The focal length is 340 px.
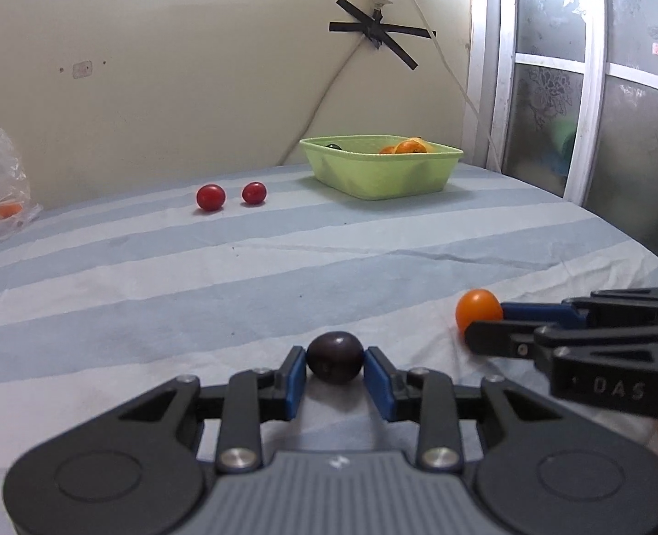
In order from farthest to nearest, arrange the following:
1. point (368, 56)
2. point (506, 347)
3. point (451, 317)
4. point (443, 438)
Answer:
point (368, 56) → point (451, 317) → point (506, 347) → point (443, 438)

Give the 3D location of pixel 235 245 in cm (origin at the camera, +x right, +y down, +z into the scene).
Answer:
(-7.5, -1.8, 26.8)

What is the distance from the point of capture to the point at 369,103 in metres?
0.58

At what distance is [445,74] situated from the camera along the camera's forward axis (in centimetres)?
60.8

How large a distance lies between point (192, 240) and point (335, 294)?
142 millimetres

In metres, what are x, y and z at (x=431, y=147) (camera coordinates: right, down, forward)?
(0.129, -0.152, 0.401)

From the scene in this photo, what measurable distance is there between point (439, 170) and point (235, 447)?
38.4 cm

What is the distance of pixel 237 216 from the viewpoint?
0.32 metres

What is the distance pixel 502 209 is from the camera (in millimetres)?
361

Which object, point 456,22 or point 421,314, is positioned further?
point 456,22

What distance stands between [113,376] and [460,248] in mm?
264

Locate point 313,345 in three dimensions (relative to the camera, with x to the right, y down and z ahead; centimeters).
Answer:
(-0.7, 3.4, 14.6)

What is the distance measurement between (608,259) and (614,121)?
30.4 centimetres

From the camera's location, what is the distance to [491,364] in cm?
16.5

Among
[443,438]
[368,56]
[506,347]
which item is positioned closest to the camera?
[443,438]

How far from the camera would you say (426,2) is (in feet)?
1.68

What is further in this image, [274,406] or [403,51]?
[403,51]

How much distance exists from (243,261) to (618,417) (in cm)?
26.8

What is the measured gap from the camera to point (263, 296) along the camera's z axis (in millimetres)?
211

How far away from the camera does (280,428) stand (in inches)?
5.20

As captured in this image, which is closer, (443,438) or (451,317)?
(443,438)

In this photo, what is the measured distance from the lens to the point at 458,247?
27.2 centimetres

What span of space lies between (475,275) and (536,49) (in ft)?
1.95
